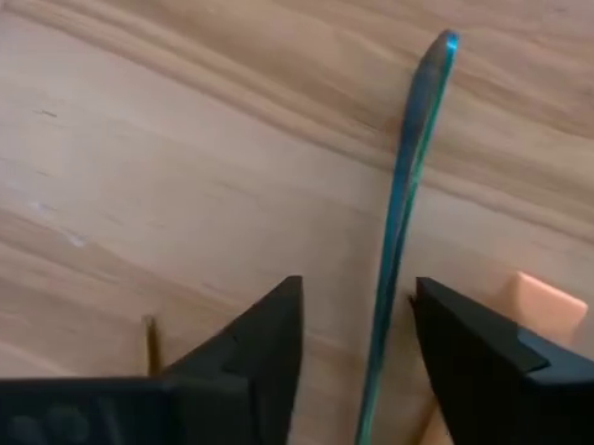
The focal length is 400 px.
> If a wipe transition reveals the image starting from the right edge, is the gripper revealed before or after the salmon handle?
After
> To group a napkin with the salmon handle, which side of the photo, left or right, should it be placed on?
Right
